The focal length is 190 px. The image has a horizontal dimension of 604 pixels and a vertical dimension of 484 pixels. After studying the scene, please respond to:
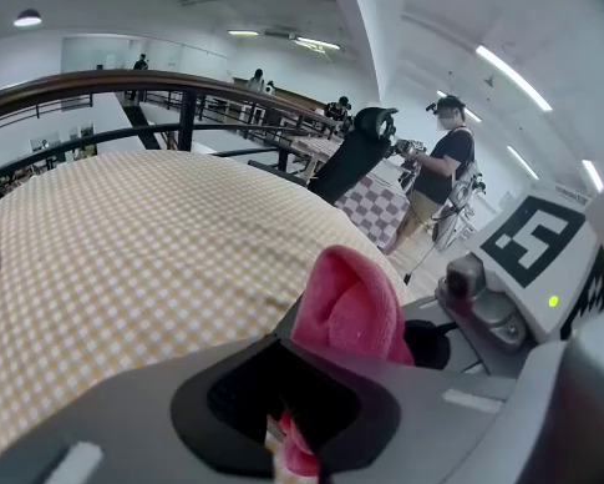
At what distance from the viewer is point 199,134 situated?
10.811ft

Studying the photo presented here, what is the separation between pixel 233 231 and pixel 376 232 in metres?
1.399

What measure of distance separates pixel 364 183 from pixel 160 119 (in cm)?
552.4

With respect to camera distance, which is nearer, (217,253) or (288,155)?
(217,253)

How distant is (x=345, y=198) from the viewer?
57.71 inches

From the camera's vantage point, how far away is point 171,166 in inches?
15.41

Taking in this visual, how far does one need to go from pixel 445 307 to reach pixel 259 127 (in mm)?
1442

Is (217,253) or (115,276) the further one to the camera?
(217,253)

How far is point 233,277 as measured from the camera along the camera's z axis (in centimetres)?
24.2

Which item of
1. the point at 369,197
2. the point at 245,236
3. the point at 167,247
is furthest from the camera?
the point at 369,197

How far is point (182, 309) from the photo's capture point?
0.590ft

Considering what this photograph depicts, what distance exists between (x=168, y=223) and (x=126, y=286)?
5.19 inches

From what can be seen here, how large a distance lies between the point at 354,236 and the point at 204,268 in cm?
36.8

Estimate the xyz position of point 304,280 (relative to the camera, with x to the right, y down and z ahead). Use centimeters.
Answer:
(0.4, 6.1, 29.6)

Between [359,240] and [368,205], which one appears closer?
[359,240]

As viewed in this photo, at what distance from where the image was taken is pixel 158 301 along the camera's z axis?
172 mm

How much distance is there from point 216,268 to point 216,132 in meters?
4.171

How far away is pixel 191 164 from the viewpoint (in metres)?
0.431

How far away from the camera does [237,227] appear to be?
0.320m

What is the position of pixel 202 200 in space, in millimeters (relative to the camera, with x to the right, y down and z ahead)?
(-199, -86, 341)

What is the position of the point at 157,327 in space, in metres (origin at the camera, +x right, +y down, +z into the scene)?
(-0.150, 0.091, 0.152)

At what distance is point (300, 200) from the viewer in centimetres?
50.0

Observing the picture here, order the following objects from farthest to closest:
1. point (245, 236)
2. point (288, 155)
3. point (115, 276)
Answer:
point (288, 155) > point (245, 236) > point (115, 276)
